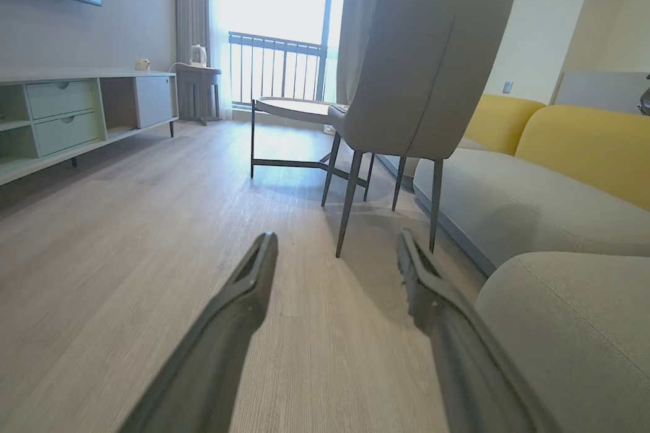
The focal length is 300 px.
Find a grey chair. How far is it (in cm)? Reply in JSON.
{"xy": [416, 79], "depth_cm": 92.3}
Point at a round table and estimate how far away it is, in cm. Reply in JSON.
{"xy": [289, 108], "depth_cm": 154.6}
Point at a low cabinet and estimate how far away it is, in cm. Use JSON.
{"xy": [43, 117], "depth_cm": 123.6}
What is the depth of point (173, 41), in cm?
322.3
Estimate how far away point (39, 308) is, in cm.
77.0
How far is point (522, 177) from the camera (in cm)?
123.2
